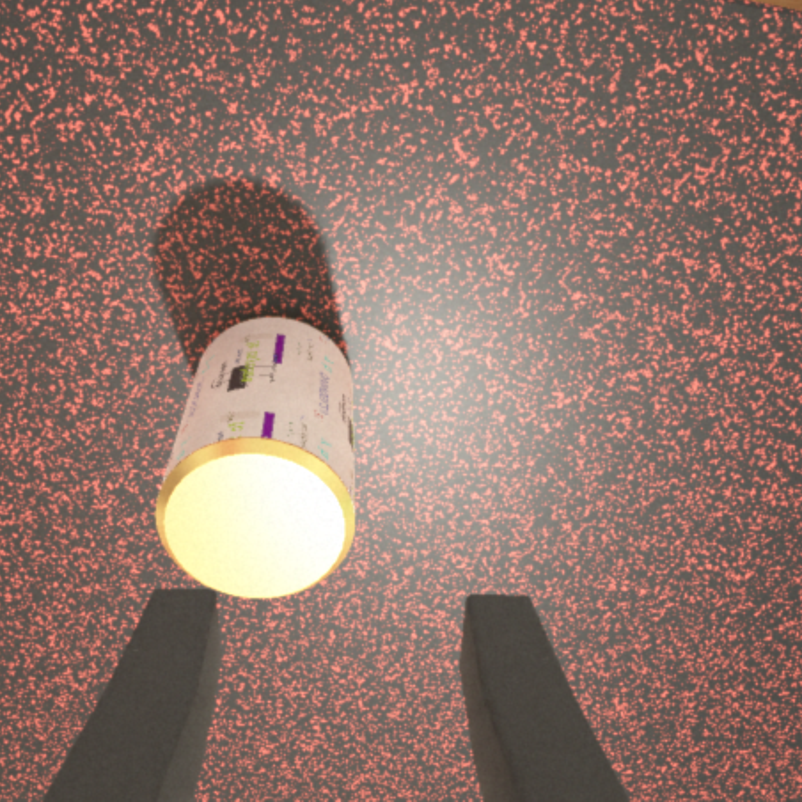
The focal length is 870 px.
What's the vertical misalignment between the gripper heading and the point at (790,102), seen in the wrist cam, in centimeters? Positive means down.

-2.0

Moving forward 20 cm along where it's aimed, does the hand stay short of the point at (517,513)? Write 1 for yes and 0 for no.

1

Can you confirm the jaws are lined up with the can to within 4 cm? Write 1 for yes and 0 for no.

0

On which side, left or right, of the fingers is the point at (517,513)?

right

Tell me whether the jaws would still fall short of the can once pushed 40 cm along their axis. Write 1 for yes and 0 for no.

0

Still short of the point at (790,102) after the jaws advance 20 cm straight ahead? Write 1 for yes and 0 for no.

1

